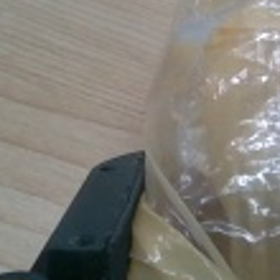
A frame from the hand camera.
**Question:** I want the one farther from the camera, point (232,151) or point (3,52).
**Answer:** point (3,52)

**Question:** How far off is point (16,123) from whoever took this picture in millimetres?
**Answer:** 140

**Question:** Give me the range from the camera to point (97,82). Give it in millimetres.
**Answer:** 144

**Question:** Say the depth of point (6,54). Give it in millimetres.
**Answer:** 155

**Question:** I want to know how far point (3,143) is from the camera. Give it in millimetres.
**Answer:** 137

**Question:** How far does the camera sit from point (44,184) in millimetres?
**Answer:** 129

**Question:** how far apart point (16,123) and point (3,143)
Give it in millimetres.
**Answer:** 6

